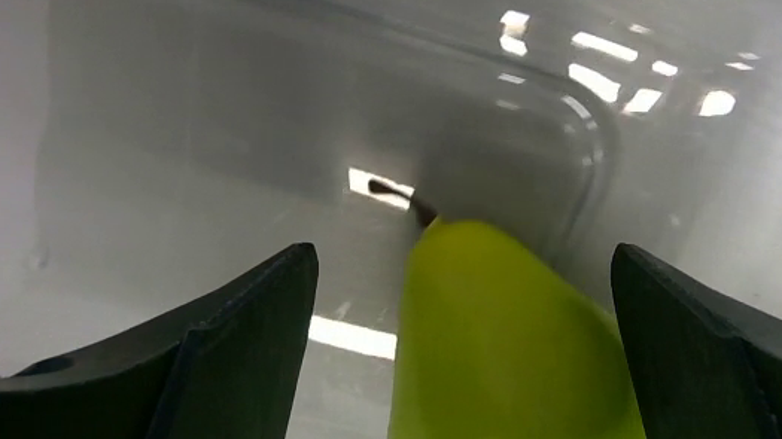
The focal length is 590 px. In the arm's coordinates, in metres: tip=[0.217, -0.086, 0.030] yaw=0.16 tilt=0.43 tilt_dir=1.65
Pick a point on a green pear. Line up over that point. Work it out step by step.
Green pear: pixel (514, 438)
Going straight down, the gripper lands at: (462, 259)
Offset right in the image ≈ 0.010 m
Offset up in the image ≈ -0.016 m
Image right, in the arm's axes = (cos(yaw), sin(yaw)) = (cos(0.16), sin(0.16)) = (0.987, 0.159)
Image up, in the arm's axes = (-sin(yaw), cos(yaw)) = (-0.159, 0.987)
Move = offset right × image right + offset up × image up = 0.010 × (0.987, 0.159) + (-0.016) × (-0.159, 0.987) = (0.012, -0.014) m
New position = tip + move = (0.217, -0.086) + (0.012, -0.014) = (0.229, -0.100) m
Distance to move = √(0.012² + (-0.014)²) = 0.018 m
Lined up to begin with (within 0.02 m)? 0.018 < 0.02, so yes
